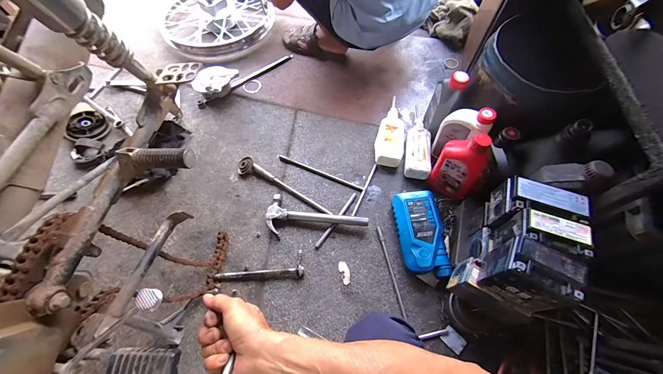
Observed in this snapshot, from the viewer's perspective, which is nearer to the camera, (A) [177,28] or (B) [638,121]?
(B) [638,121]

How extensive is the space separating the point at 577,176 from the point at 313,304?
64.9 centimetres

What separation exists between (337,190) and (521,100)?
51.4 cm

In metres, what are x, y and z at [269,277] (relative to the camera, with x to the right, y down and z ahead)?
(-0.162, 0.236, 0.729)

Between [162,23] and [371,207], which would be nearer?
[371,207]

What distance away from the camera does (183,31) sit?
117.1 cm

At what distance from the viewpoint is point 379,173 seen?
0.882 meters

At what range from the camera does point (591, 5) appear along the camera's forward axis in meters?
0.629

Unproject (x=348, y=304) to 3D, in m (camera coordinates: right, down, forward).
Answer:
(0.044, 0.296, 0.707)

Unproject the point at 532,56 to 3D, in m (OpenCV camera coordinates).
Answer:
(0.560, -0.362, 0.779)

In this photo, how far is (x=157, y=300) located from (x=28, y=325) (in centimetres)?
13.6

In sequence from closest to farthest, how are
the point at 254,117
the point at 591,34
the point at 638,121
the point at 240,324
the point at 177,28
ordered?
the point at 240,324 → the point at 638,121 → the point at 591,34 → the point at 254,117 → the point at 177,28

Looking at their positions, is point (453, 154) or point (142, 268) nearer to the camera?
point (142, 268)

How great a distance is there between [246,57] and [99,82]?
21.32 inches

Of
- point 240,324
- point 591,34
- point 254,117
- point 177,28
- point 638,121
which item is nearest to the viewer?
point 240,324

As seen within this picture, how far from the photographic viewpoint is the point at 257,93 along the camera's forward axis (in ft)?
3.406

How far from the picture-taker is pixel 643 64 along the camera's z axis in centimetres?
49.7

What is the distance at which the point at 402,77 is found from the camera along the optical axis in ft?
3.595

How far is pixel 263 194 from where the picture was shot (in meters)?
0.837

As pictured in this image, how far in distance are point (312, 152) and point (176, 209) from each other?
44.0cm

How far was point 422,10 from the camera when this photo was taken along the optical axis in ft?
3.127

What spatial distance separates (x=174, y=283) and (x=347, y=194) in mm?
521

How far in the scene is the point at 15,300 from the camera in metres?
0.342
